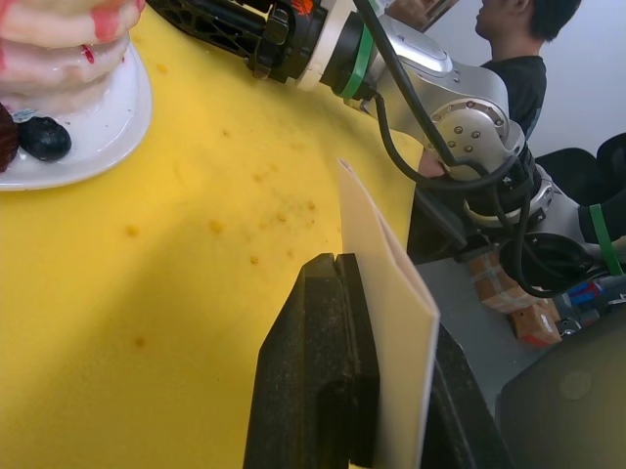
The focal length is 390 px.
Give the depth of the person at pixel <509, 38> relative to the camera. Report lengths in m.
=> Approximately 0.887 meters
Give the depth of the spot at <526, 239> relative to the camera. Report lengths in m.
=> Approximately 0.312 meters
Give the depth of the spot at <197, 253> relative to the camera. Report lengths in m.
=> Approximately 0.144 meters
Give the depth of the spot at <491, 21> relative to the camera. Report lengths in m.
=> Approximately 0.891 meters
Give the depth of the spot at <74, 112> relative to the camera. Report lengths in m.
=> Approximately 0.121 meters
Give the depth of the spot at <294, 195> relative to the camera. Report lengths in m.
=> Approximately 0.205 meters
